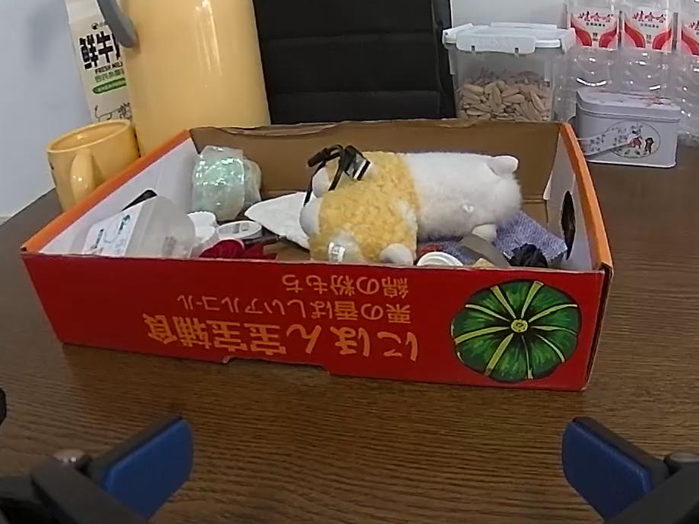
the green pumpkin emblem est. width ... 5.8 cm
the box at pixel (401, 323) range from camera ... 25.9 cm
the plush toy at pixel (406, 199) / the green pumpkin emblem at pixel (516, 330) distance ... 9.4 cm
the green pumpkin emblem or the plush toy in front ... the green pumpkin emblem
